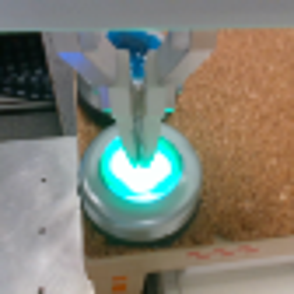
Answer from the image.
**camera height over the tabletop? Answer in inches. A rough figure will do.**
Approximately 8 in

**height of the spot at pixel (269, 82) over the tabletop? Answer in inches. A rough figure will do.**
Approximately 0 in

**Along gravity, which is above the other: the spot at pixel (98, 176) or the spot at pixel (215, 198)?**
The spot at pixel (98, 176)

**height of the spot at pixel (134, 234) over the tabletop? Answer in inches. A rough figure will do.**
Approximately 1 in

